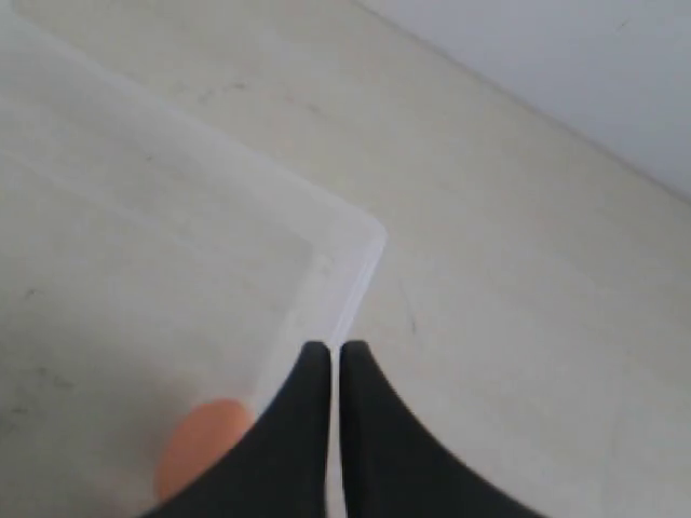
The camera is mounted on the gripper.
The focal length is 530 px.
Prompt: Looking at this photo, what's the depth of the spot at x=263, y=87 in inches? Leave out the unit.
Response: 14.1

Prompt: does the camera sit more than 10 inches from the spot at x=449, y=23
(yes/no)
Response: Yes

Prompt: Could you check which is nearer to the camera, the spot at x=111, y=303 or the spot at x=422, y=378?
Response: spot at x=111, y=303

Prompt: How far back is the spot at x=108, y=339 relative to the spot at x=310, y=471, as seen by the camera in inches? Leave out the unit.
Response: 8.0

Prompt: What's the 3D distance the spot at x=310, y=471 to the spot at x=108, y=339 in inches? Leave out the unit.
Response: 9.2

